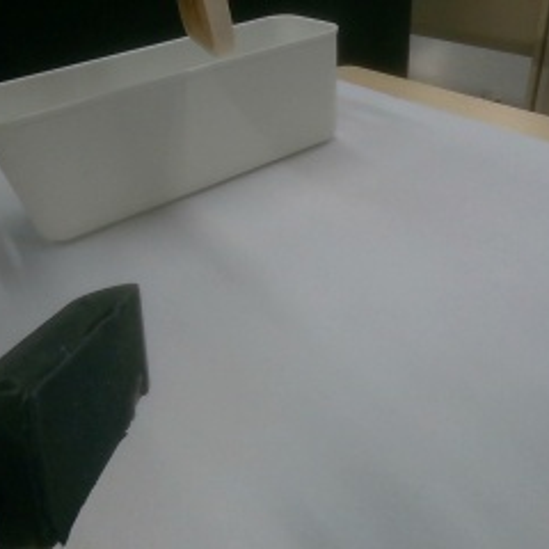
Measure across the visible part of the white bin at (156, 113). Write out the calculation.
True size ≈ 26.0 cm
Opposite edges: (2, 168), (334, 39)
Apparent size = √((334 - 2)² + (168 - 39)²) = 356 px
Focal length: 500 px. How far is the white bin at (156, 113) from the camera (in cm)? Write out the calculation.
Distance = focal length × true size / apparent size = 500 × 26.0 / 356 = 36.5 cm
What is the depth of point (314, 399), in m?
0.233
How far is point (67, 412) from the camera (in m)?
0.066
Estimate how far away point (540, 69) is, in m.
1.736
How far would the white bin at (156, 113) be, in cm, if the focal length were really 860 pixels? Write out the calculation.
Distance = focal length × true size / apparent size = 860 × 26.0 / 356 = 62.8 cm
